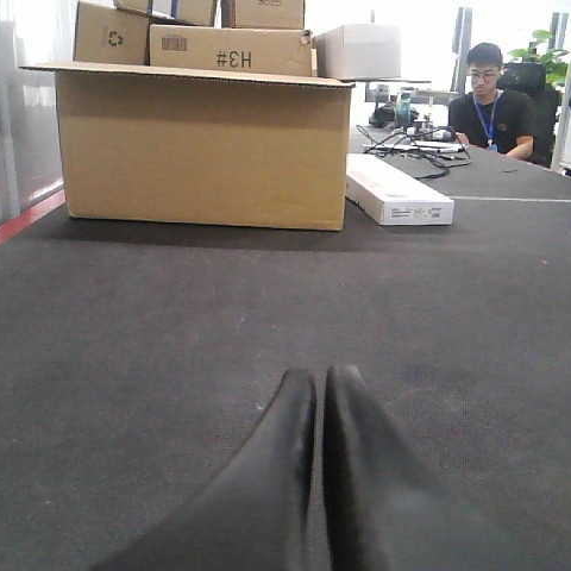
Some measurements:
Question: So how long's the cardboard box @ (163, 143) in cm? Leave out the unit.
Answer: 45

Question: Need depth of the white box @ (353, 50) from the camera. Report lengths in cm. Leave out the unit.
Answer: 84

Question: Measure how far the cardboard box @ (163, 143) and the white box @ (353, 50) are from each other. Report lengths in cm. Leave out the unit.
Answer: 33

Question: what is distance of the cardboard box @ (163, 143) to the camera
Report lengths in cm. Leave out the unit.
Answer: 93

